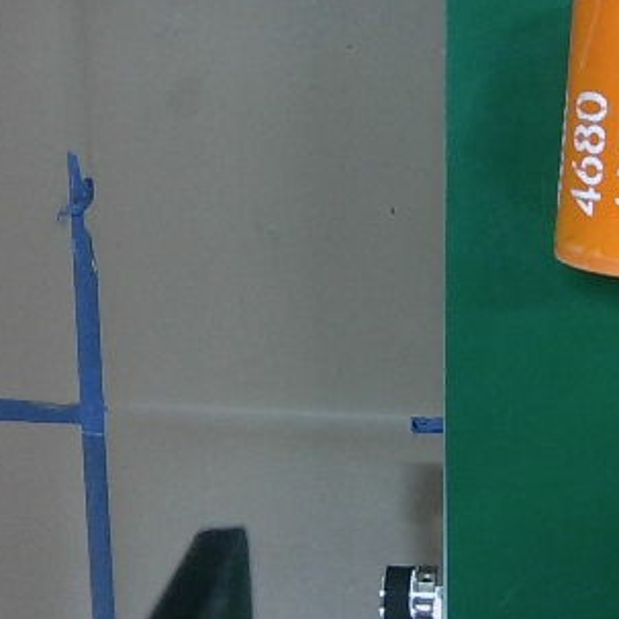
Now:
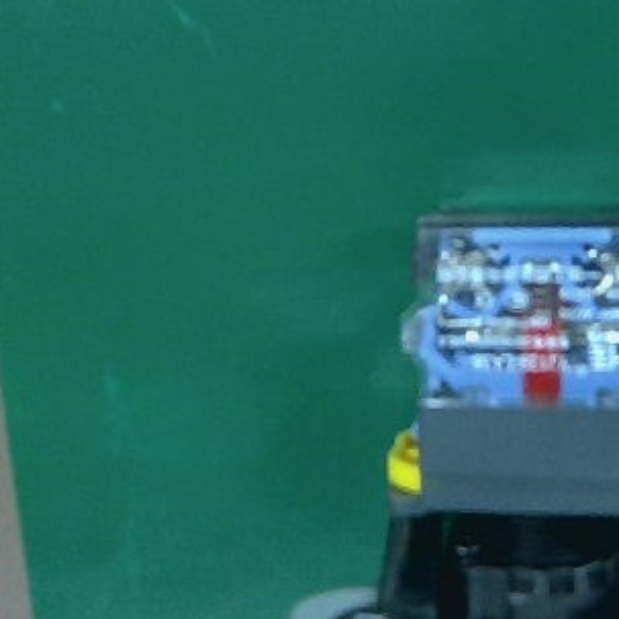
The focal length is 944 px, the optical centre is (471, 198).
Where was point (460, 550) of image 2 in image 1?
on the gripper
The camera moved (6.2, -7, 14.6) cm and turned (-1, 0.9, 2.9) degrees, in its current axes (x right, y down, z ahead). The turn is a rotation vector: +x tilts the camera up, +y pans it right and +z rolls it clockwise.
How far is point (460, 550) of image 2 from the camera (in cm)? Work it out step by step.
Same point in image 1: it moves with the camera, so can't triangulate
Depth ≈ 13.5 cm
